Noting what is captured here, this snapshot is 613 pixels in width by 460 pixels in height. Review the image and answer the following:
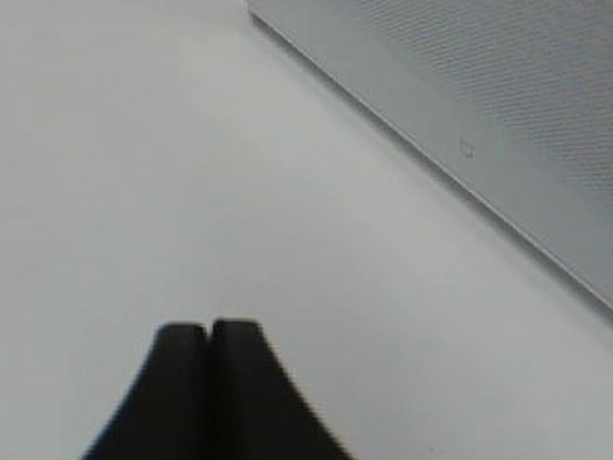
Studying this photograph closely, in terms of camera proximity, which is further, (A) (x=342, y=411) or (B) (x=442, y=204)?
(B) (x=442, y=204)

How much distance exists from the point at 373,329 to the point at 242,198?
0.092 meters

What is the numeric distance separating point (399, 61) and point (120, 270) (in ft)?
0.526

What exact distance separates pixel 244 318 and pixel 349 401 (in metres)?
0.058

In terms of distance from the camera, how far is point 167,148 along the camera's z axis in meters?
0.462

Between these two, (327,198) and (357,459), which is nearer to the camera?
(357,459)

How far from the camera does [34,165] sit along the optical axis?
45.7 cm

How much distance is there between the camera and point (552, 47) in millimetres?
333

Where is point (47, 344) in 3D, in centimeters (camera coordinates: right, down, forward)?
(-11.3, 5.0, 39.6)

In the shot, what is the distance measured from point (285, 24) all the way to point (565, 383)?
230 millimetres

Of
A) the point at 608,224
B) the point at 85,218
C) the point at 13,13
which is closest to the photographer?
the point at 608,224

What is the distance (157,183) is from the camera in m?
0.448

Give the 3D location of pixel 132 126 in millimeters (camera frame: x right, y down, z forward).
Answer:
(-92, -54, 472)

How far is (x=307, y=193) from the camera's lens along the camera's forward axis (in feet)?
1.454

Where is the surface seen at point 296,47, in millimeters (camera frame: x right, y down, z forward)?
(-5, -100, 493)

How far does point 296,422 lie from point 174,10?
18.25 inches

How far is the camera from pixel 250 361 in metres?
0.107

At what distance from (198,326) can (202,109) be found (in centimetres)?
13.1

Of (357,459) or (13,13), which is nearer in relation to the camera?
(357,459)

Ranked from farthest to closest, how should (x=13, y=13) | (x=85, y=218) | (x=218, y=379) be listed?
1. (x=13, y=13)
2. (x=85, y=218)
3. (x=218, y=379)

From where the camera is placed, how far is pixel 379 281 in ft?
1.355

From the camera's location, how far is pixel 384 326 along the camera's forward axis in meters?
0.400

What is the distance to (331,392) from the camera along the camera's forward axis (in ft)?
1.253
